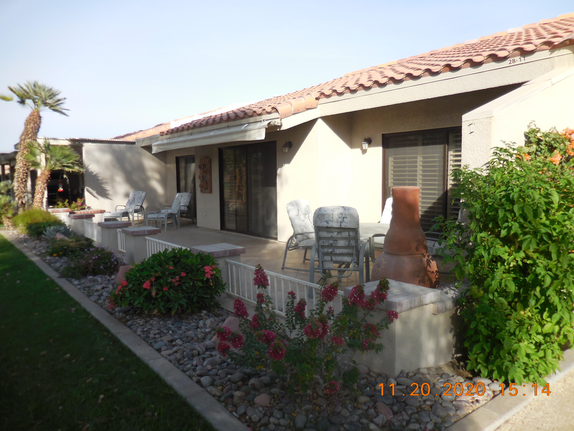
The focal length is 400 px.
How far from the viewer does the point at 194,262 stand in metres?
4.79

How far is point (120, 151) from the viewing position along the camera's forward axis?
14.4 m

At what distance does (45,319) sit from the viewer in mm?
4594

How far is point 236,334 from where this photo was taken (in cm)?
271

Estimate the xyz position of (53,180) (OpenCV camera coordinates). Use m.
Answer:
(-10.01, -1.48, 17.09)

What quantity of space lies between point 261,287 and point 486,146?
260cm

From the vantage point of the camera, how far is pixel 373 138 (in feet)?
27.4

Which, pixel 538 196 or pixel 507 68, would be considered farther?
pixel 507 68

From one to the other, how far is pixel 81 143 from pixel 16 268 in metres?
7.48

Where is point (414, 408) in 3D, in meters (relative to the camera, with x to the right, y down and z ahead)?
(0.89, 1.35, 2.78)

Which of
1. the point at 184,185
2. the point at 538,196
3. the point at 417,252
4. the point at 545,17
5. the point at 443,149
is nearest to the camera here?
the point at 538,196

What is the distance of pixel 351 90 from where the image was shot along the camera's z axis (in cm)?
730

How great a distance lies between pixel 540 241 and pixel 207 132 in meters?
8.10

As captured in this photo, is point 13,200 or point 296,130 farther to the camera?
point 13,200

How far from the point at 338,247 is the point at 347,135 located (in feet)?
13.8

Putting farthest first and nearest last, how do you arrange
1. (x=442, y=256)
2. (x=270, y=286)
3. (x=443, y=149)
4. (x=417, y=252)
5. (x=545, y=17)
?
(x=545, y=17) > (x=443, y=149) > (x=270, y=286) > (x=417, y=252) > (x=442, y=256)

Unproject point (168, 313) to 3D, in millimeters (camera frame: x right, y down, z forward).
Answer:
(-1404, 1166, 4730)

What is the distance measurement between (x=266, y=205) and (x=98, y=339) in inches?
247

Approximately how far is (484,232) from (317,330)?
4.98ft

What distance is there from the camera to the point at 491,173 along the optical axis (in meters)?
3.23

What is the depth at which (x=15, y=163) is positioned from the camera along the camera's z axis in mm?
19438

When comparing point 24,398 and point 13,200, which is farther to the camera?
point 13,200

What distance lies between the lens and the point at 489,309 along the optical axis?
299 cm
